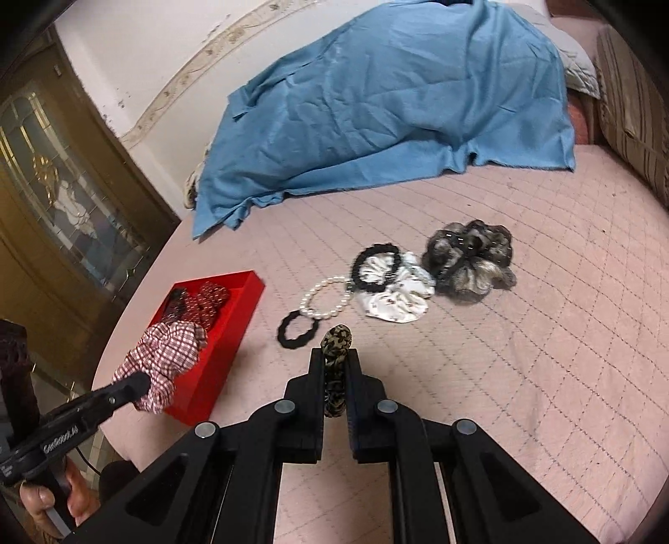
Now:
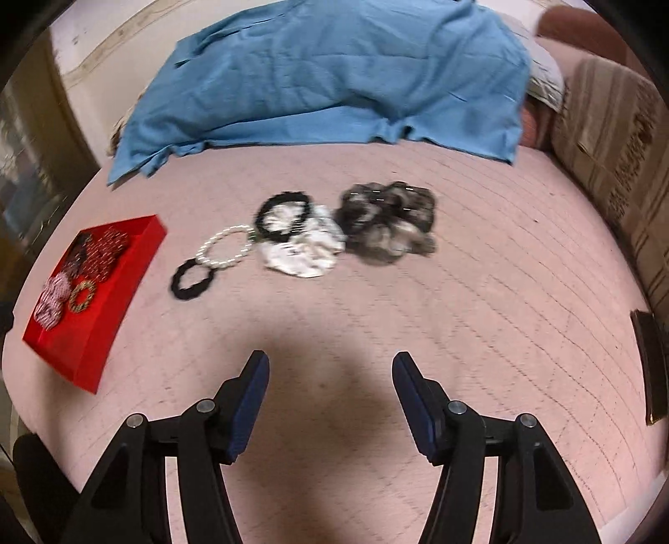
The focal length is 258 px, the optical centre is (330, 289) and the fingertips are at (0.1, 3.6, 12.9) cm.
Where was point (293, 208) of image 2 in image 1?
[385, 259]
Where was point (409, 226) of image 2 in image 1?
[490, 264]
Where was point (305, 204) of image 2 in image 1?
[395, 254]
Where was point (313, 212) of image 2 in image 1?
[404, 261]
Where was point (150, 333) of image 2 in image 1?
[259, 380]
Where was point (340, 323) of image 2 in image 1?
[436, 363]
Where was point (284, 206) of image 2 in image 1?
[377, 257]
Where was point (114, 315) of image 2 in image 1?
[222, 364]
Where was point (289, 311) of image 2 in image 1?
[391, 355]
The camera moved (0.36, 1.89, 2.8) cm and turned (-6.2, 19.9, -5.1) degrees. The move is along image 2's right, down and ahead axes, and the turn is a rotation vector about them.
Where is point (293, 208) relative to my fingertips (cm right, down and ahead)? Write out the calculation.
Same point in image 1: (385, 259)
Lens distortion: too large to triangulate
Estimated depth ≈ 24.5 cm
Right of the camera ≈ -3.6 cm
Down from the camera ≈ -8.0 cm
From the fingertips = (right, down, depth) - fingertips = (-3.6, -8.0, 24.5) - (0.1, 3.6, 12.9) = (-3.7, -11.6, 11.6) cm
Would closing now pinch that exact spot? no
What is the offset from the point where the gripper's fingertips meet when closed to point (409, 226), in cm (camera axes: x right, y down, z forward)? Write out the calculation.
Same point in image 1: (490, 264)
Lens distortion: too large to triangulate
Estimated depth ≈ 22.3 cm
Right of the camera ≈ 7.3 cm
Down from the camera ≈ -5.8 cm
From the fingertips = (right, down, depth) - fingertips = (7.3, -5.8, 22.3) - (0.1, 3.6, 12.9) = (7.2, -9.4, 9.4) cm
Would closing now pinch that exact spot? no
